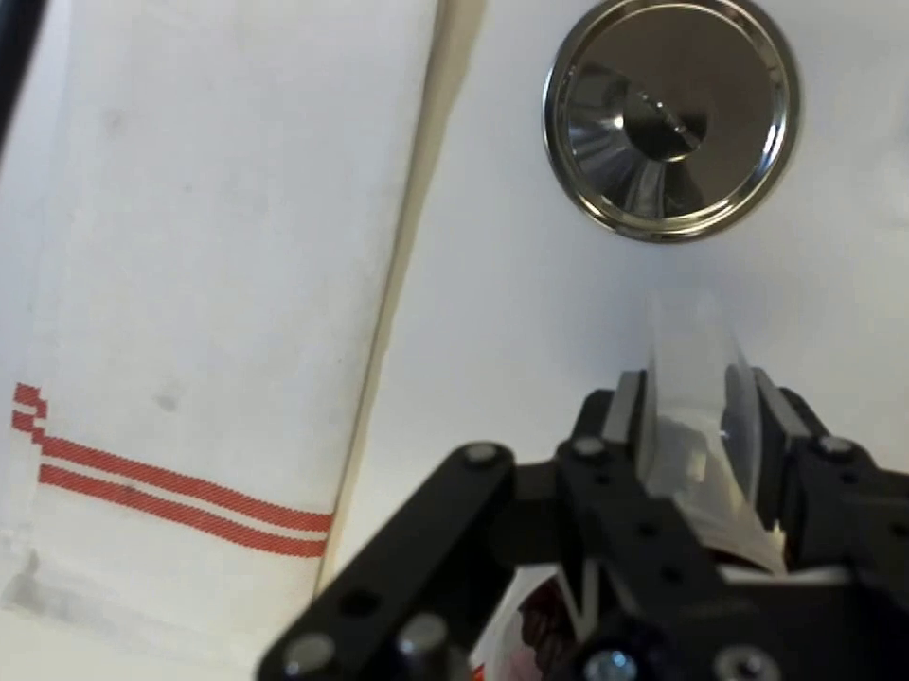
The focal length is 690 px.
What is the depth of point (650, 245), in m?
0.287
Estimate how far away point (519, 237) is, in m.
0.289
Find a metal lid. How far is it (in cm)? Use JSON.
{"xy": [671, 97], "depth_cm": 26.7}
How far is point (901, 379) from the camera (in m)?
0.296
